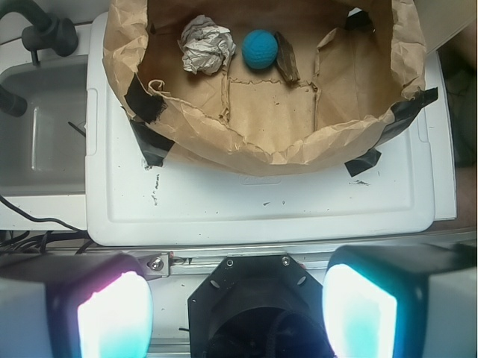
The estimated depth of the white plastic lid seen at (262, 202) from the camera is 11.4 inches.
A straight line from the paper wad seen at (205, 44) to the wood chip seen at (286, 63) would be 3.7 inches long.
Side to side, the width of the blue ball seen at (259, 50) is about 1.6 inches.
